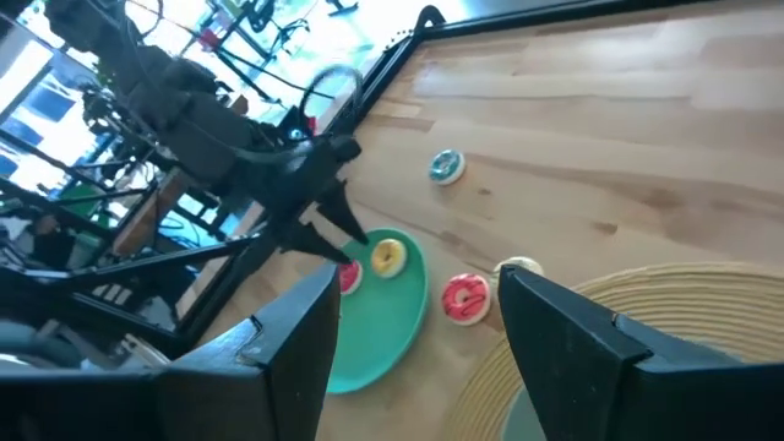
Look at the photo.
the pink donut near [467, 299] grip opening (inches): 1.8
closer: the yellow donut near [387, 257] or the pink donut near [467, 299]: pink donut
